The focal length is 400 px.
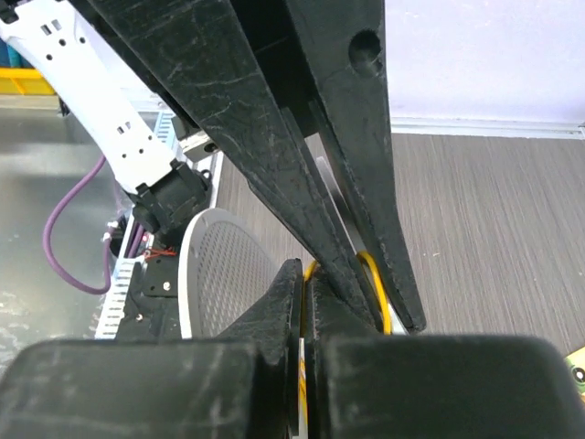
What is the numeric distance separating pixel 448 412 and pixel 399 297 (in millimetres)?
79

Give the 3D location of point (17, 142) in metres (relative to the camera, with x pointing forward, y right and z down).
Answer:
(0.702, -0.473, -0.133)

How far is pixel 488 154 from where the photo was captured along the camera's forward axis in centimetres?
68.1

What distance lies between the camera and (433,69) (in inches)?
27.17

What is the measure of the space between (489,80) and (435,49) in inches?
5.08

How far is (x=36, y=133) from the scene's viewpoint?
71.4 centimetres

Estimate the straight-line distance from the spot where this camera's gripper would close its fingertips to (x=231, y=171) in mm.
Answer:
535

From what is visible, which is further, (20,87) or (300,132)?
(20,87)

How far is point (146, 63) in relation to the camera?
0.08 m

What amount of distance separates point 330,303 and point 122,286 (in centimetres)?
52.0

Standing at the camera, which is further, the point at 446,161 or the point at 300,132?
the point at 446,161

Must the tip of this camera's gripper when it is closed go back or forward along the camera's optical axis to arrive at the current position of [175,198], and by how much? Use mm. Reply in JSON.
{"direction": "forward", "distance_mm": 325}

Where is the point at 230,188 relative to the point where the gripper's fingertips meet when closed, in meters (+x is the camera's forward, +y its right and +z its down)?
(0.497, -0.103, -0.069)

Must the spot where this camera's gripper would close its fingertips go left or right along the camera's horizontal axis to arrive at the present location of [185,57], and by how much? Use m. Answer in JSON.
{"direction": "left", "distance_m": 0.025}

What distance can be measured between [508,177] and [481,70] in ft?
0.65

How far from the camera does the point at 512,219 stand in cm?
60.8

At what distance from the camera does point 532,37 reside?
0.63m

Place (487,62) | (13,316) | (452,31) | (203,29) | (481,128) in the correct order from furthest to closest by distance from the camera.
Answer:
(481,128)
(487,62)
(452,31)
(13,316)
(203,29)

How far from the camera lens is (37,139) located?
70.5 cm

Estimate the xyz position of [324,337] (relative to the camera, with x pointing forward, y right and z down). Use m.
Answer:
(0.079, 0.007, 0.024)

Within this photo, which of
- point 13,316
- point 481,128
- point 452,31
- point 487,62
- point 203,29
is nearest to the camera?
point 203,29

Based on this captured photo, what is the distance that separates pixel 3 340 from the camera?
0.52m

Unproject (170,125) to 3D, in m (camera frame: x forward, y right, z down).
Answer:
(0.716, -0.216, -0.166)

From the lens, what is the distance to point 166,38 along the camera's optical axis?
0.07 meters

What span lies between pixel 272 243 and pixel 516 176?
0.43 m

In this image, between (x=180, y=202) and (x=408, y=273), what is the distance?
0.41 meters

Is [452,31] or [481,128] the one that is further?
[481,128]
